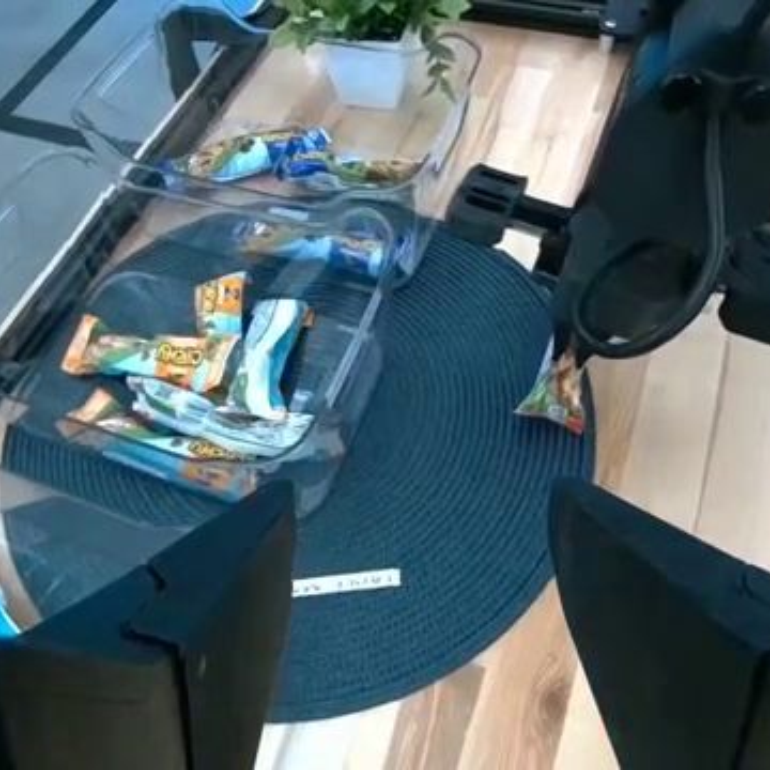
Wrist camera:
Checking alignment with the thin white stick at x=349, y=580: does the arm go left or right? I'd say left.
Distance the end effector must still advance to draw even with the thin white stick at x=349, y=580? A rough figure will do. The thin white stick at x=349, y=580 is 23 centimetres ahead.
